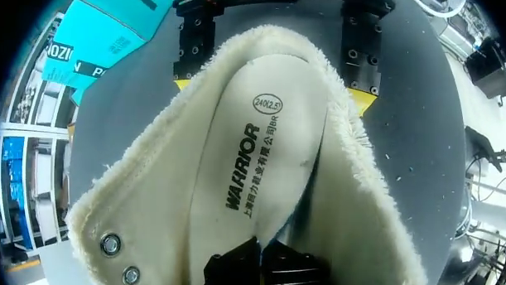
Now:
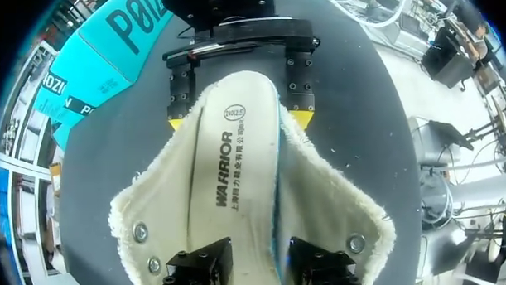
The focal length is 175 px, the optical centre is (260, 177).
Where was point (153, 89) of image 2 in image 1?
[170, 47]
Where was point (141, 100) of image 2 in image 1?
[155, 60]
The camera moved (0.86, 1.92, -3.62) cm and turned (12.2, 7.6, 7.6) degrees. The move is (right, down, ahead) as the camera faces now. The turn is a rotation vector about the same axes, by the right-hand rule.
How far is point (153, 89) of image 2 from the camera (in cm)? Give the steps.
In image 1: (170, 47)
Lens distortion: too large to triangulate
Estimated depth ≈ 18.3 cm
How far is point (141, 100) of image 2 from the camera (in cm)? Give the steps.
In image 1: (155, 60)
Lens distortion: too large to triangulate
Estimated depth ≈ 18.3 cm
